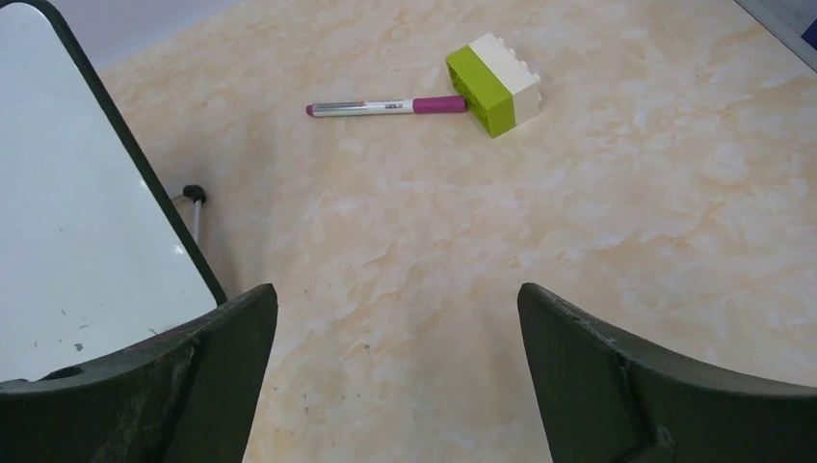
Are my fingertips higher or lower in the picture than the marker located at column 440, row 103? Lower
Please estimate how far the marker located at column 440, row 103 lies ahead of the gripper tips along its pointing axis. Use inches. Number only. 8.0
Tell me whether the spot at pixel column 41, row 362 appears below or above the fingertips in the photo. Below
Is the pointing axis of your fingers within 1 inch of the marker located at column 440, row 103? No
